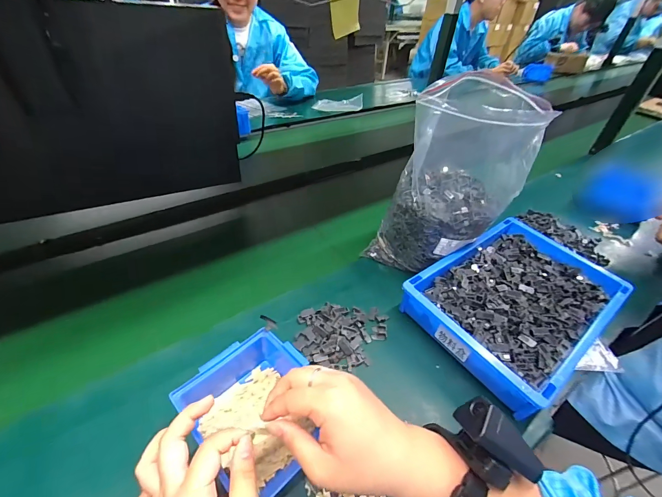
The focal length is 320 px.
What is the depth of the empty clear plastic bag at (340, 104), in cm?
128.1
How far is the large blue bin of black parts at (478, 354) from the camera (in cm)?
49.4
